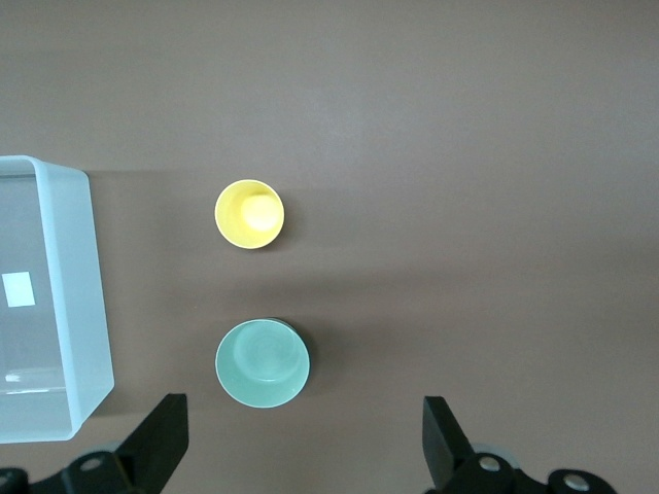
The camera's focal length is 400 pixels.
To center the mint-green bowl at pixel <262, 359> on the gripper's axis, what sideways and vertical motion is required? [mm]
left by 89, then down by 122

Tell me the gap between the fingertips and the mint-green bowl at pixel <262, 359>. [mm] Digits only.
410

